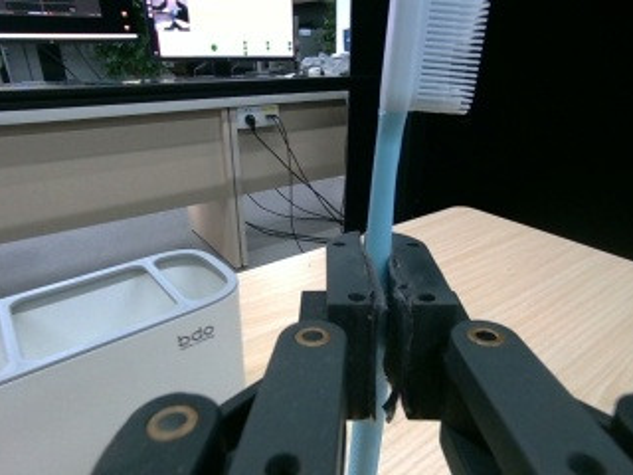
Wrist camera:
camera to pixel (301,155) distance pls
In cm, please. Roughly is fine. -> 180 cm.
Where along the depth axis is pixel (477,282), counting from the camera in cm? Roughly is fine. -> 48 cm.
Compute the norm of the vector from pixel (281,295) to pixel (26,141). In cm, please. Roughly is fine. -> 122 cm.
